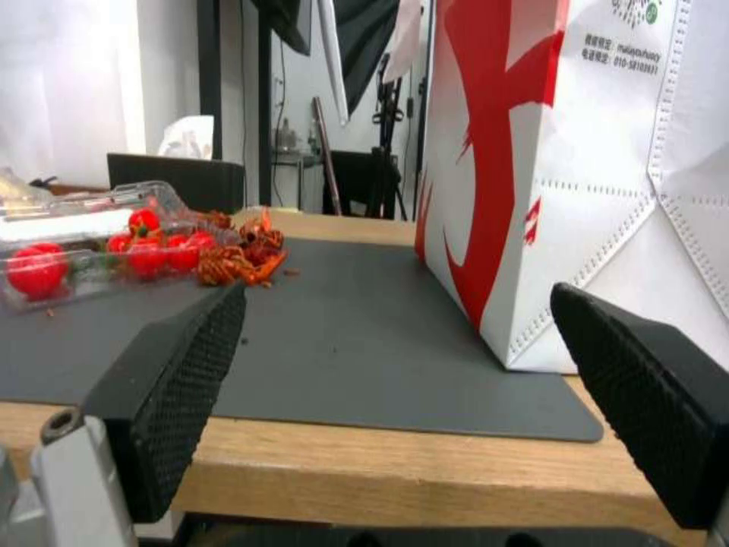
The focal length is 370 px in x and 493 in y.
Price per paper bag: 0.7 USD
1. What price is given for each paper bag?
The price given is 0.7 USD per paper bag.
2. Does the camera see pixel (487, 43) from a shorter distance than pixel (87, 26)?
Yes.
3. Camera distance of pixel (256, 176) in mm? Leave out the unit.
1387
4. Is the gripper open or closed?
Open
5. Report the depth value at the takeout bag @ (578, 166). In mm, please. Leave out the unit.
227
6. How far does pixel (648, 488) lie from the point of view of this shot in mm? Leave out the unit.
160
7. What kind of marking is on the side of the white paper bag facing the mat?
Bold red brushstroke-style marking
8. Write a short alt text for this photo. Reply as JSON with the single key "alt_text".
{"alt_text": "View between two black gripper fingers of a wooden table with a grey mat, a white and red paper bag, and a clear plastic container near small red tomatoes."}
